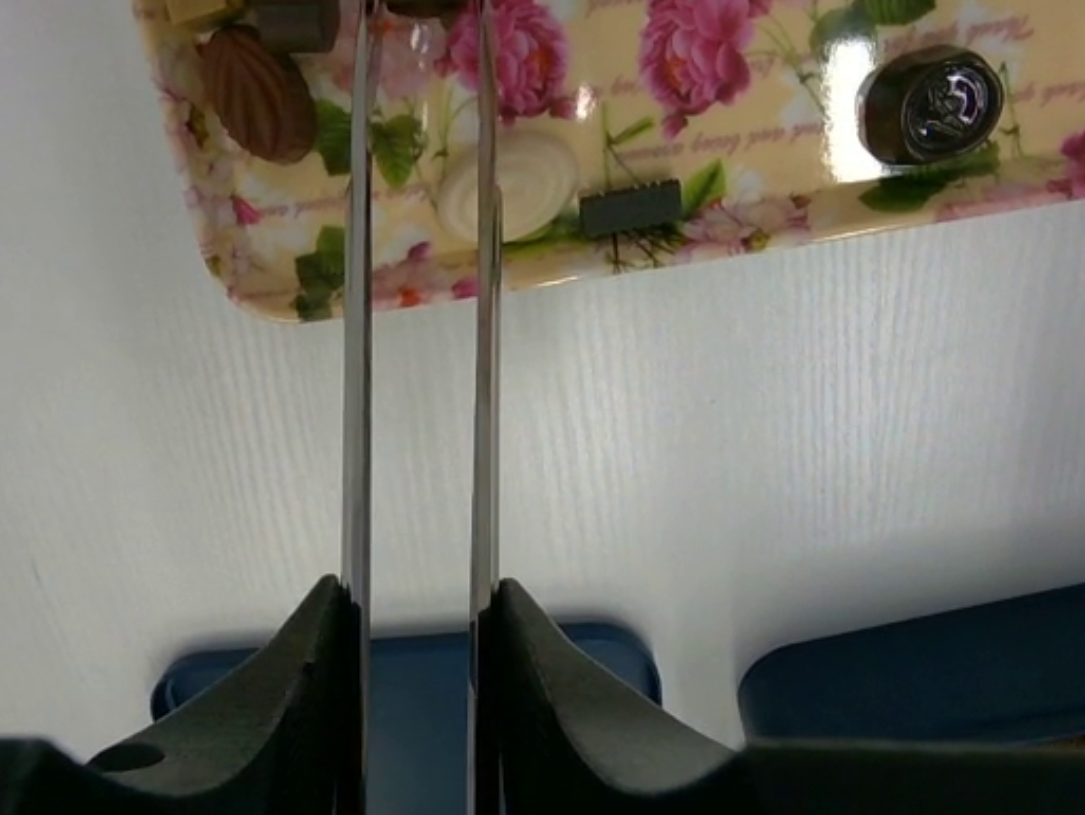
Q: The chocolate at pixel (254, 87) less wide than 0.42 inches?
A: No.
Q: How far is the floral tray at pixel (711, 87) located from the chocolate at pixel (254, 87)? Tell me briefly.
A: That's roughly 4.6 inches.
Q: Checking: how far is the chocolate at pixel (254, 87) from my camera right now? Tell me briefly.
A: Estimated at 8.2 inches.
